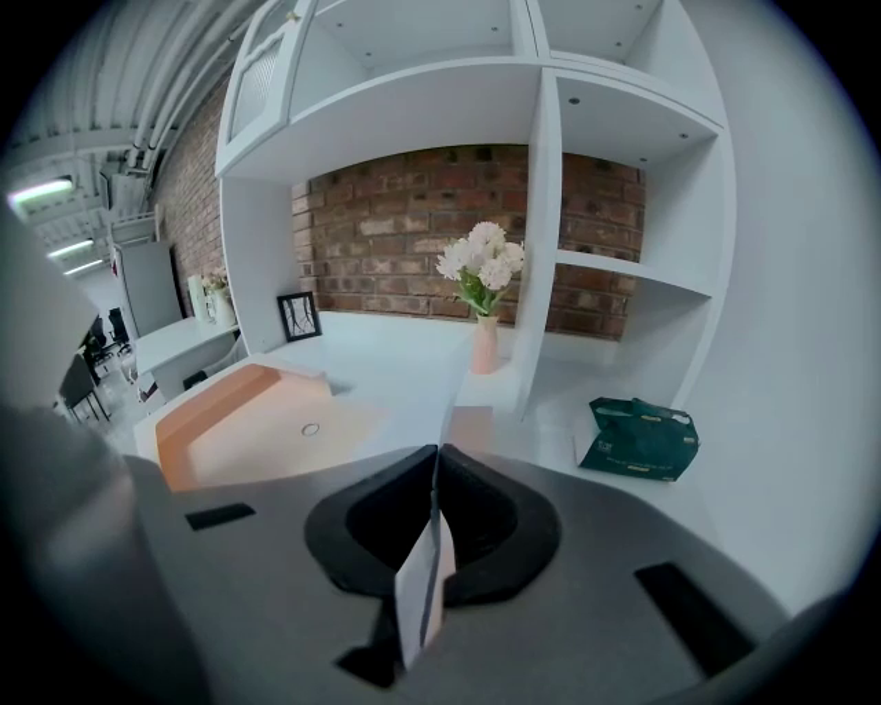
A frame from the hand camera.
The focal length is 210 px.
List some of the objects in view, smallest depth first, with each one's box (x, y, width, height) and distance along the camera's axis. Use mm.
white flower bouquet: [436, 222, 88, 95]; 297 mm
pink vase: [471, 314, 27, 61]; 433 mm
white desk: [135, 313, 584, 232]; 478 mm
black picture frame: [277, 292, 45, 49]; 598 mm

